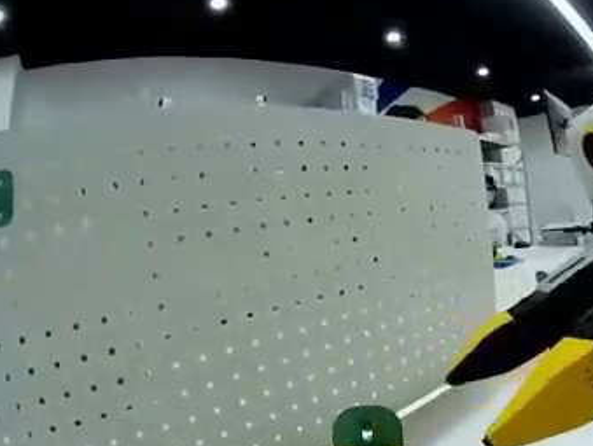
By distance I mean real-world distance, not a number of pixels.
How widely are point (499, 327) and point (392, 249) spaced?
25.5cm

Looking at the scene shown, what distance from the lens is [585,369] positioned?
81mm

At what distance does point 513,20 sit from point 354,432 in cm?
423.1

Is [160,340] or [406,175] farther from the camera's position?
[406,175]

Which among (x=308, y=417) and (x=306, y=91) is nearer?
(x=308, y=417)

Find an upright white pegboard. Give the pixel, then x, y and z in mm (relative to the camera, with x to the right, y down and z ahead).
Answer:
[231,322], at (-59, 86, 317)

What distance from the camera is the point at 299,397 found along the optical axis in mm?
341

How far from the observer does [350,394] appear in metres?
0.370

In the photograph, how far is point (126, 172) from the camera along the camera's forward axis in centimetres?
28.4

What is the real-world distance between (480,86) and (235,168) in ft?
16.785

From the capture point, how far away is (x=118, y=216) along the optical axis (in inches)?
10.97

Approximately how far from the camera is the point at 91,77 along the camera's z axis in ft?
7.953

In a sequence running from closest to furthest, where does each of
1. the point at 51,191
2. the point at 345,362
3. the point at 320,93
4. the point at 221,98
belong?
the point at 51,191
the point at 345,362
the point at 221,98
the point at 320,93

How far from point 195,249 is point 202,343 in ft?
0.265

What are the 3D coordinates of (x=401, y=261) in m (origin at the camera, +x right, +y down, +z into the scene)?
(0.122, 0.044, 0.419)

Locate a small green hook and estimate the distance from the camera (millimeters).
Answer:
[368,436], 109 millimeters

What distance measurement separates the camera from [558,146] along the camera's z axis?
5.245ft

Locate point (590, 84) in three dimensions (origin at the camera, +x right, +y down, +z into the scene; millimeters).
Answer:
(4367, -2409, 4138)

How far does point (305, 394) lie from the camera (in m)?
0.344
